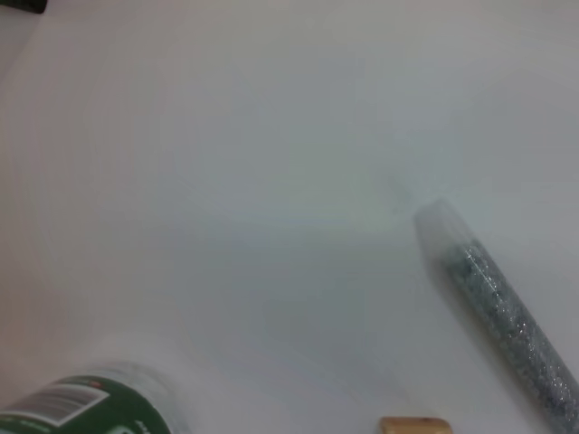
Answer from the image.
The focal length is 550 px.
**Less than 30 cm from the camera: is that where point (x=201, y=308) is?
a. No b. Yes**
b.

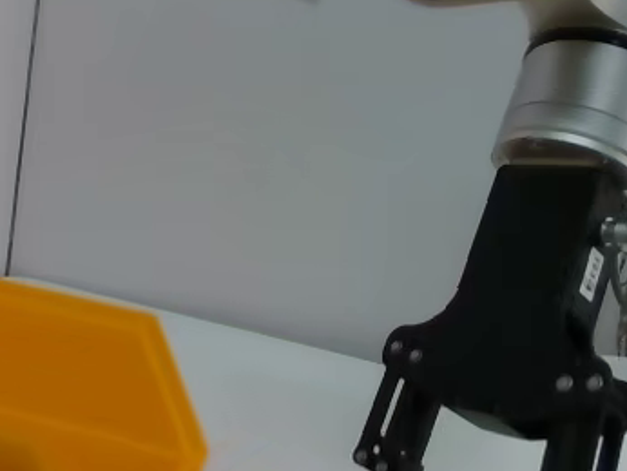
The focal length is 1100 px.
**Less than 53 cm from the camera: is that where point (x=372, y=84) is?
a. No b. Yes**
a.

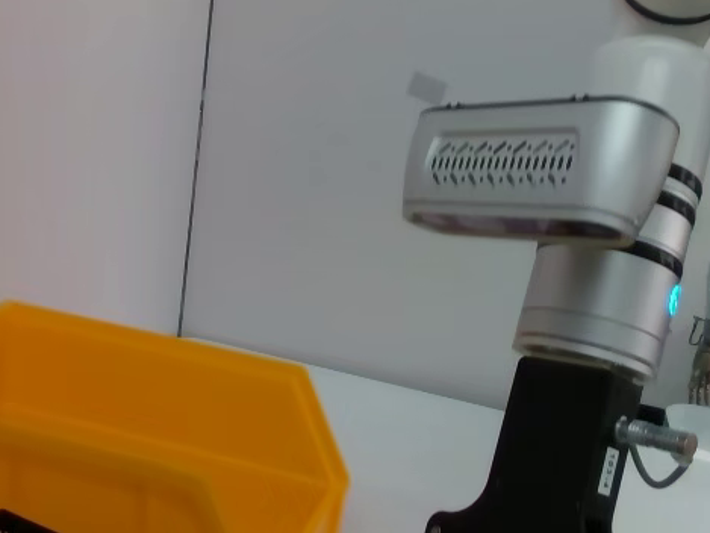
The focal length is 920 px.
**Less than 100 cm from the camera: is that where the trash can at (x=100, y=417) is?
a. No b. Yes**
b.

